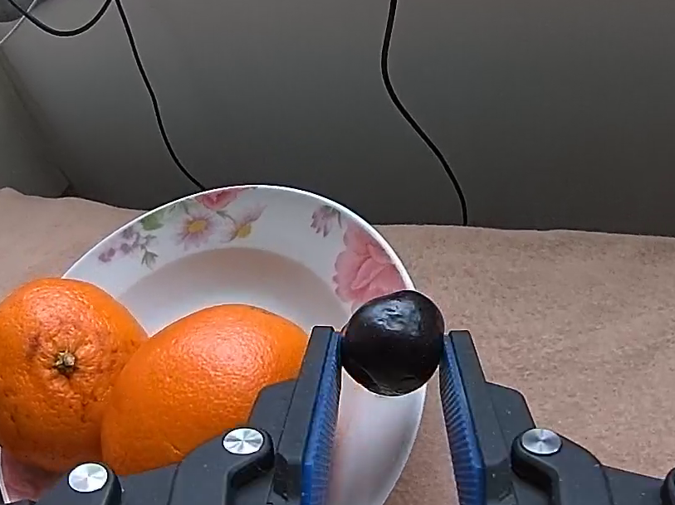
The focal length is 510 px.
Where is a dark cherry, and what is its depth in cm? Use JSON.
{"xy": [392, 344], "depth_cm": 11.0}
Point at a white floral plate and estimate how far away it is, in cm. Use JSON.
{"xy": [295, 254], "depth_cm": 20.4}
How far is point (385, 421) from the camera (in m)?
0.140
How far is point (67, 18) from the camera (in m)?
0.376
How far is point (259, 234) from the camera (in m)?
0.214
